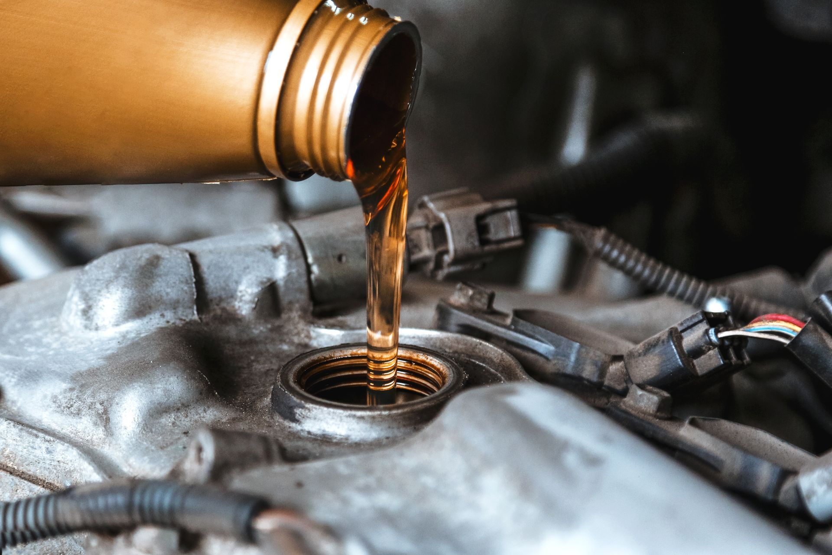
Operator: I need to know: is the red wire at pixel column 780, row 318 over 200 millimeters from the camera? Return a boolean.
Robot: True
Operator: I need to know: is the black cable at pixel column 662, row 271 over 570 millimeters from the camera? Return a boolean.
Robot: False
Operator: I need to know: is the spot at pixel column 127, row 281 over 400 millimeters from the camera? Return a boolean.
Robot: False
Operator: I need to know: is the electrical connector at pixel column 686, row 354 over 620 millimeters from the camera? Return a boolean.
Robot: False
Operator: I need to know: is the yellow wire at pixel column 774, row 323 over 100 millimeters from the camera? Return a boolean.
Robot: True
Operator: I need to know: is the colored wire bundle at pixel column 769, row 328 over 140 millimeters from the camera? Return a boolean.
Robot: True
